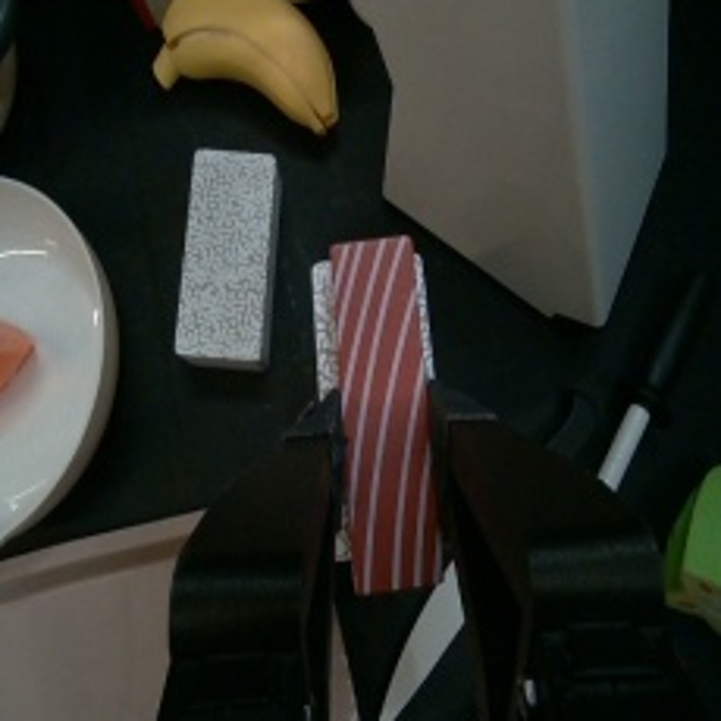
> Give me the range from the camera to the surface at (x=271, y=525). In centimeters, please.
Roughly 8.4 centimeters.
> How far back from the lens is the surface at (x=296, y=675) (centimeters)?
About 7.3 centimeters.
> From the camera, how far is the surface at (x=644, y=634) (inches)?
That's 2.8 inches.
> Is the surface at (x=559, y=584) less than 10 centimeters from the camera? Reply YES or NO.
YES.
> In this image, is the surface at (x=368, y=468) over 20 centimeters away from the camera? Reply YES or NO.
NO.
